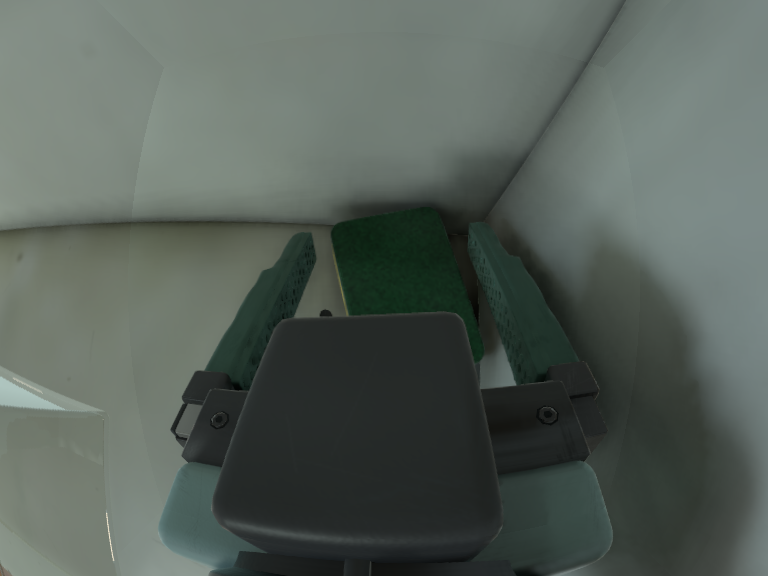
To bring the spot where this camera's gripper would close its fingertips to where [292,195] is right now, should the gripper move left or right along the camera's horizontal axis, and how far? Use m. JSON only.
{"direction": "left", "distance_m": 0.058}

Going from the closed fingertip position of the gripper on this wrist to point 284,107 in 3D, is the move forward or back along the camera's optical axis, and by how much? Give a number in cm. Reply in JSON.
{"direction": "back", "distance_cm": 4.9}

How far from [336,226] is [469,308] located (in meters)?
0.085

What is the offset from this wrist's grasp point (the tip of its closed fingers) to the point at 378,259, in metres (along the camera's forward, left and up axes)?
(0.007, 0.006, -0.009)

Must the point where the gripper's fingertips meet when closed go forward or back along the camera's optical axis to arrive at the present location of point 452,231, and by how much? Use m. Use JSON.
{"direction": "forward", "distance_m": 0.051}

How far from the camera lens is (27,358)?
0.509 ft

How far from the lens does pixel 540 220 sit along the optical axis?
0.128 metres

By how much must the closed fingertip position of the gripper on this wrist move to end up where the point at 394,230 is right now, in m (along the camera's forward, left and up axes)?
(0.013, -0.002, 0.008)

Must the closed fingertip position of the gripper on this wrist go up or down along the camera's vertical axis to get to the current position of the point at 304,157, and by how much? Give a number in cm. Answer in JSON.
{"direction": "up", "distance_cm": 4.1}

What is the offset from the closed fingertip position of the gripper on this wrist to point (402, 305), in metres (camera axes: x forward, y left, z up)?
(0.000, -0.006, -0.033)

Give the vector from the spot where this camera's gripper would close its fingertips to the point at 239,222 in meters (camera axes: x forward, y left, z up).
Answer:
(0.042, 0.104, 0.021)

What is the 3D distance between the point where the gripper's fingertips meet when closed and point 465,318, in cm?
5.6

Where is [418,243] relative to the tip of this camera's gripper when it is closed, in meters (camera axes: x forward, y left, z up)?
(0.012, -0.016, 0.000)

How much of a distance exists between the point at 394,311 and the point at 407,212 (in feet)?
0.194

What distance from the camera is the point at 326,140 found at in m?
0.139

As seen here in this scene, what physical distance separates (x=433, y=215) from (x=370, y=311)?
0.223 feet

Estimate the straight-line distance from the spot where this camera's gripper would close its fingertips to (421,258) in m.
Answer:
0.021

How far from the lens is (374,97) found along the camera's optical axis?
0.375ft

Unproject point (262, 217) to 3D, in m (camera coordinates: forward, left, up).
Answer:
(0.207, 0.082, 0.048)

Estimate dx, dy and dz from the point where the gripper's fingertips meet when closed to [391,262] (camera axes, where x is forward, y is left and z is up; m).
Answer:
(0.007, -0.001, -0.011)
